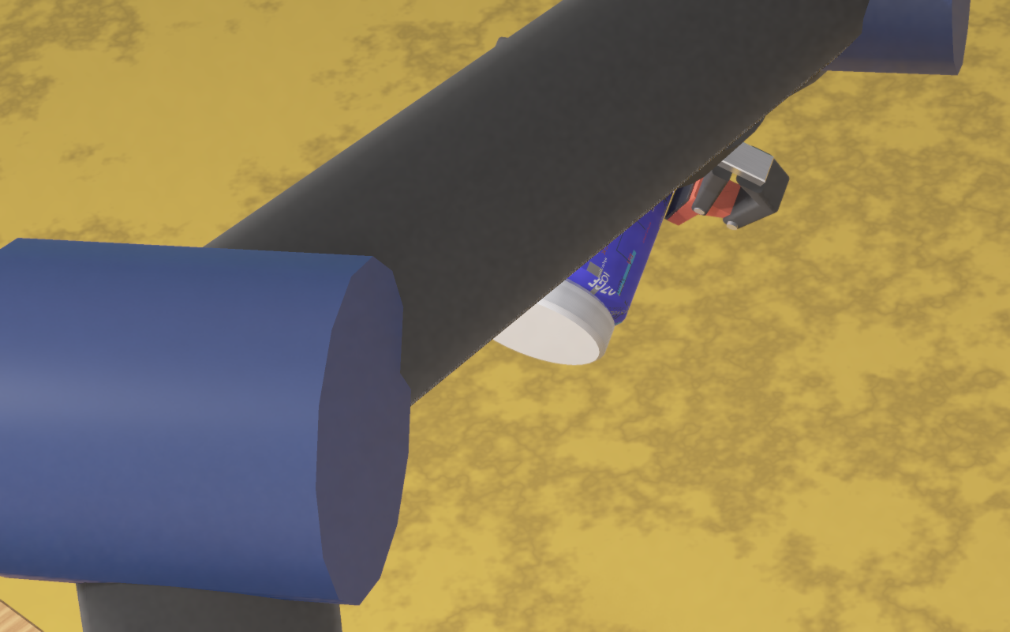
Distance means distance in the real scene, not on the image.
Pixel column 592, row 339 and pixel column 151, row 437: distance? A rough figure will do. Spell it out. Fifty-one centimetres.
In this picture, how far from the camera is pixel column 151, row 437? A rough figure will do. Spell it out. Seventy-one centimetres.
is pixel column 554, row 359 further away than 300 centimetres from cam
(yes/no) No.
